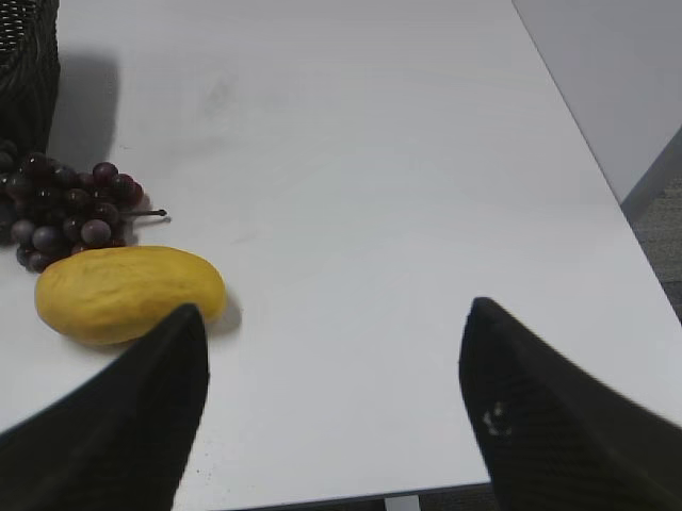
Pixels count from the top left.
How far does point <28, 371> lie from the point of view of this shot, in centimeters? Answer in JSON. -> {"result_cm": 35}
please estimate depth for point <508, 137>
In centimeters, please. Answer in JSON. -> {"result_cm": 47}
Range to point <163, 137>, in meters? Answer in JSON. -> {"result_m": 0.48}
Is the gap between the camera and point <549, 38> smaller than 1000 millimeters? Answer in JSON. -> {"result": true}
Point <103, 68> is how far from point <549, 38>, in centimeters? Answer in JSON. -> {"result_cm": 45}
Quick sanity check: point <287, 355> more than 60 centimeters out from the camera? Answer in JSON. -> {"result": false}
